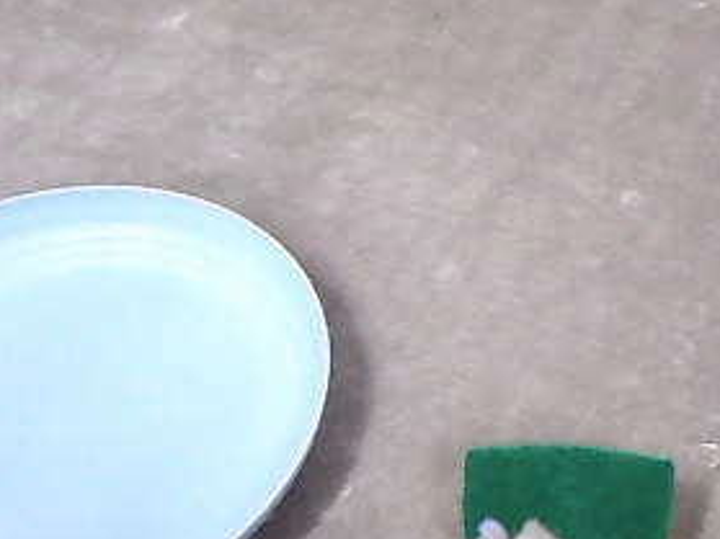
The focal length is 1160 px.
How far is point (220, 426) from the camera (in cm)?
41.9
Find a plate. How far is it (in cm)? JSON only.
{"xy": [42, 413], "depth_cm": 42.5}
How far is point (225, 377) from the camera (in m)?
0.432
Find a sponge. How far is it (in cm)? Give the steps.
Location: (605, 499)
Opposite edges: (463, 503), (667, 536)
Span in the image = sqrt((667 - 463)**2 + (536 - 503)**2) = 207 px
True span ~ 6.5 cm
Depth = focal length * true span / span in the image = 1160 * 6.5 / 207 = 36.4 cm
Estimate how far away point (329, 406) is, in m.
0.430
